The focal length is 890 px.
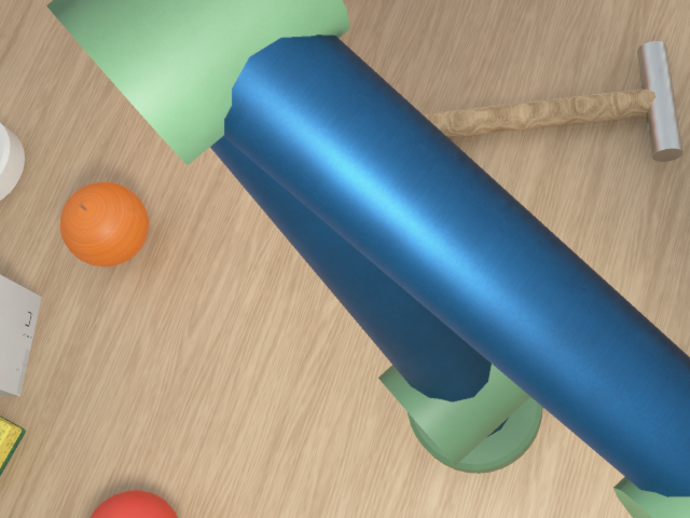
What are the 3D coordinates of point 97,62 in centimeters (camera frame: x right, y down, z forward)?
(-9.3, -7.4, 34.0)

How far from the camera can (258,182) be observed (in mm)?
425

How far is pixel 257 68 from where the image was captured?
358 mm

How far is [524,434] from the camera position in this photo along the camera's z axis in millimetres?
710

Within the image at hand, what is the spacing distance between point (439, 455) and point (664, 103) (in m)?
0.371

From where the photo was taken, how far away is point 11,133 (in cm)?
94.4

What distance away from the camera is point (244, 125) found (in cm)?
37.0

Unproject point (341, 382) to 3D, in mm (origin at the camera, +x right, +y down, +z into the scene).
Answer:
(-3, 110, 795)

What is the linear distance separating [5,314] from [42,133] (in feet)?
0.727

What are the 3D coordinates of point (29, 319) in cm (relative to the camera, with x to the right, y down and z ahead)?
(-30.4, 5.9, 87.2)

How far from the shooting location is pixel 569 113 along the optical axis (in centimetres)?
80.7

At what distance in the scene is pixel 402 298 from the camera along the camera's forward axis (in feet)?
1.668

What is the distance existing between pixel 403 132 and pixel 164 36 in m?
0.104

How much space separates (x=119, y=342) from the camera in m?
0.857

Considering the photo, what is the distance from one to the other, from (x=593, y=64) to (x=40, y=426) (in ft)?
2.051

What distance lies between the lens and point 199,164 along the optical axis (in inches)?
35.55
